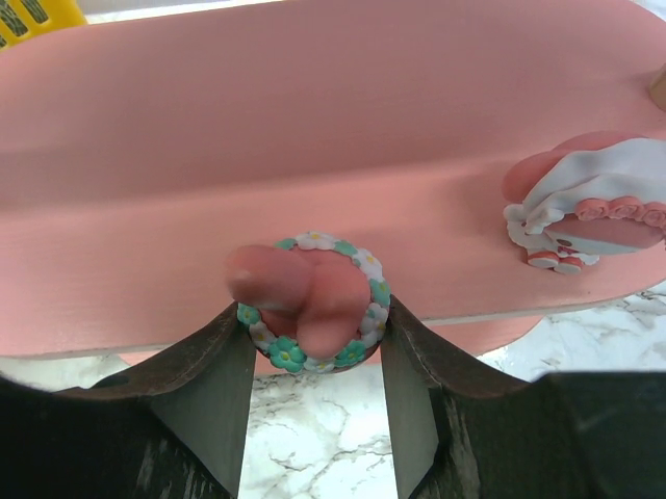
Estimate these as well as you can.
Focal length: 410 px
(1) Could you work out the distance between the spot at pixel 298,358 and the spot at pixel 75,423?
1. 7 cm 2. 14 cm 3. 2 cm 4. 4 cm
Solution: 1. 7 cm
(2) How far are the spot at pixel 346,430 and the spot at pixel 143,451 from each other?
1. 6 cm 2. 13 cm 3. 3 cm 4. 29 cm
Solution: 4. 29 cm
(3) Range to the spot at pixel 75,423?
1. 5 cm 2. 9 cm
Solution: 1. 5 cm
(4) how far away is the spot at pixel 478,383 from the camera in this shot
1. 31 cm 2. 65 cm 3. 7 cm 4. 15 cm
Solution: 3. 7 cm
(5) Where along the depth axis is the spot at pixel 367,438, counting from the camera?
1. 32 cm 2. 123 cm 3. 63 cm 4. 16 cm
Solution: 1. 32 cm
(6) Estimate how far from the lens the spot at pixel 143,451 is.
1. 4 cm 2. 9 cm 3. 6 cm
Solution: 3. 6 cm
